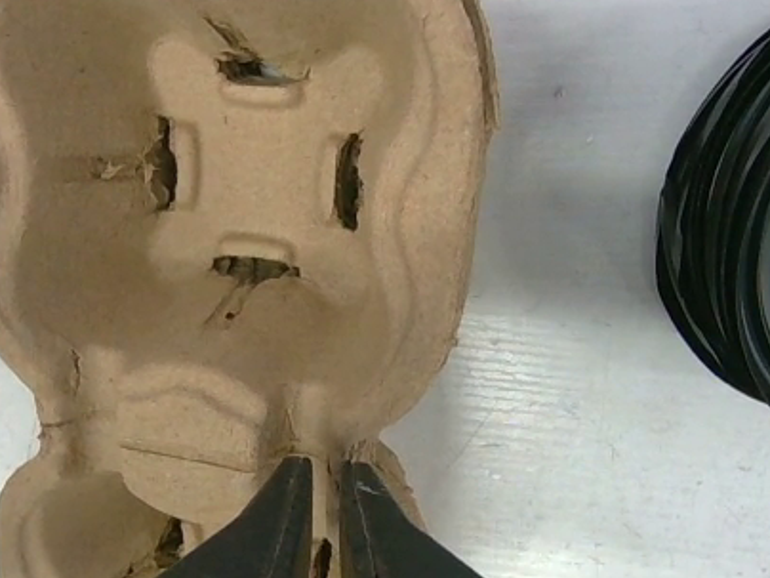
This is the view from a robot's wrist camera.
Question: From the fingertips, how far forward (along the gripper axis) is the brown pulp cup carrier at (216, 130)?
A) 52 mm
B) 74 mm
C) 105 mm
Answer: B) 74 mm

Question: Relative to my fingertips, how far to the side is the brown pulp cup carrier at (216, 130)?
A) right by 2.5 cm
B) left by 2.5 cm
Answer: B) left by 2.5 cm

